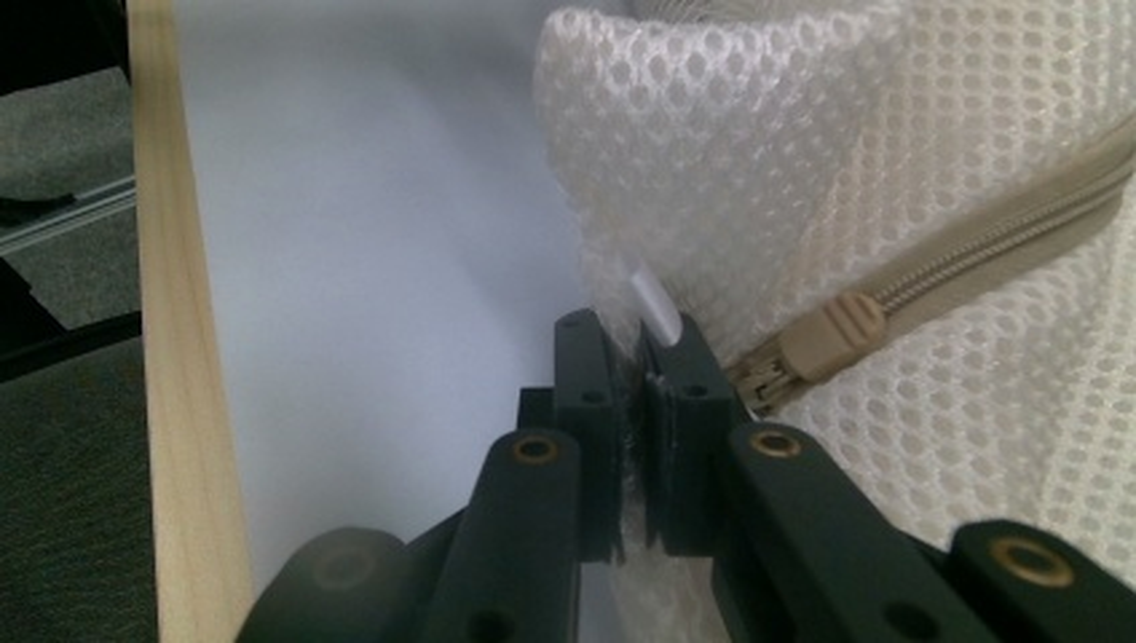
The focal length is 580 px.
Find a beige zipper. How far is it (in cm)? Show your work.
Pixel: (1035, 223)
Opposite edges: (927, 241), (962, 301)
Apparent size = sqrt((962 - 927)^2 + (301 - 241)^2) = 69 px
True size ≈ 1.4 cm
Distance from the camera = focal length * true size / apparent size = 580 * 1.4 / 69 = 11.8 cm
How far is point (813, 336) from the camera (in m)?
0.112
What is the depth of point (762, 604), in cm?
6.5
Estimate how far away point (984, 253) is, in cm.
11.9
